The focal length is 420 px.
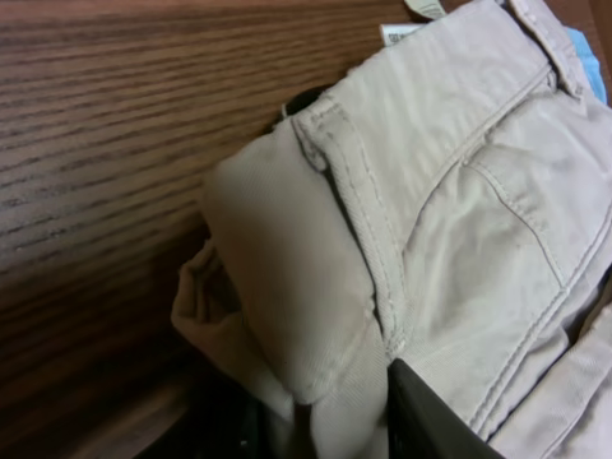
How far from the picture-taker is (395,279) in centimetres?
10.3

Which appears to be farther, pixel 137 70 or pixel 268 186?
pixel 137 70

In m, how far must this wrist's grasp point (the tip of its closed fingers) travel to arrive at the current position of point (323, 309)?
0.023

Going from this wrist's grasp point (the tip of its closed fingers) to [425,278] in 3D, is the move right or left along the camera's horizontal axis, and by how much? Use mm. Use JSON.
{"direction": "right", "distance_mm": 33}

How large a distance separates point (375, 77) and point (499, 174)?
5.3 cm

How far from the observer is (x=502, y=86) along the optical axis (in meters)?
0.146

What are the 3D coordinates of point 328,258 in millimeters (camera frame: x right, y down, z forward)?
(5, 6, 87)

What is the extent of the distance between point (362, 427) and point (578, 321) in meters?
0.105

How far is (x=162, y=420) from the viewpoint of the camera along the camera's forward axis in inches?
4.38

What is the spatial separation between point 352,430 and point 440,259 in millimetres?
65

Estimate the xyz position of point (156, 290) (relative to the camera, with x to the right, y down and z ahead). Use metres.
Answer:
(-0.041, 0.017, 0.114)

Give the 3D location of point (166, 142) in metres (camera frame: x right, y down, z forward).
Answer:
(-0.040, -0.025, 0.121)

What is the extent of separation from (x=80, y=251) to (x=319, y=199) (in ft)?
0.205

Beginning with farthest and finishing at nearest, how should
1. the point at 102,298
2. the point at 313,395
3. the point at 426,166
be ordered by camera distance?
the point at 426,166 > the point at 102,298 > the point at 313,395

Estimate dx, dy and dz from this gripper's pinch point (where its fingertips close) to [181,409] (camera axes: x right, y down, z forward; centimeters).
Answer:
(-3.7, 1.5, 1.9)

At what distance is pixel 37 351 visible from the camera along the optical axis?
0.099 metres

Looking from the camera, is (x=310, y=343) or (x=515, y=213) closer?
(x=310, y=343)

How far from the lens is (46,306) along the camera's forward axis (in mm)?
101

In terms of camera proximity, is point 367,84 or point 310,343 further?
point 367,84

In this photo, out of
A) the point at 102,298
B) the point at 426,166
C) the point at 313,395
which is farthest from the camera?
the point at 426,166

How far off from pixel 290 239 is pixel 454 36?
106mm

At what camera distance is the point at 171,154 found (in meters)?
0.121

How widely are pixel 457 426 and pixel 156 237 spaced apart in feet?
0.292

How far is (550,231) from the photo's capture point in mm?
137

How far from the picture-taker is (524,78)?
0.151m

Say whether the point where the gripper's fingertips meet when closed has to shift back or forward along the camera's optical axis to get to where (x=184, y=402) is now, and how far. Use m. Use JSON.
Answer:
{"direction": "forward", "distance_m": 0.020}

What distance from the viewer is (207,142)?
0.418ft
